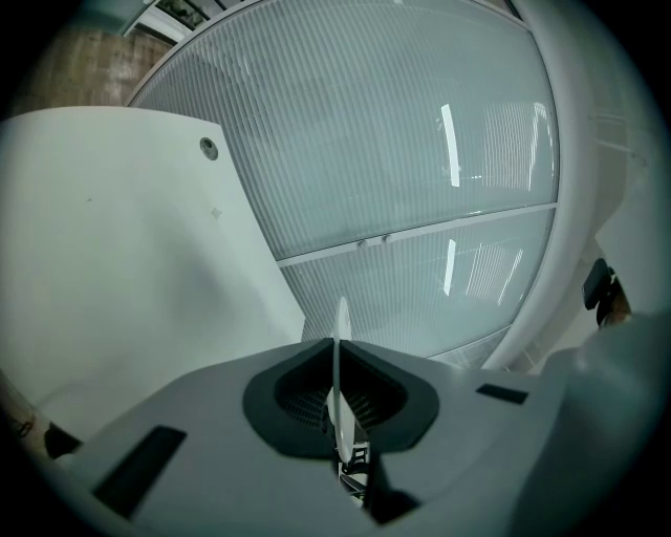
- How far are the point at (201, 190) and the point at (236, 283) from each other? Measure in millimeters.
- 227 mm
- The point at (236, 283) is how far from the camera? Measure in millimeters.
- 341 mm
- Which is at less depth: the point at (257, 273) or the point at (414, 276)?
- the point at (257, 273)
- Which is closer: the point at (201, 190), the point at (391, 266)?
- the point at (201, 190)
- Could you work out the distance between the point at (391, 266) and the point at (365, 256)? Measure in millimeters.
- 134 mm
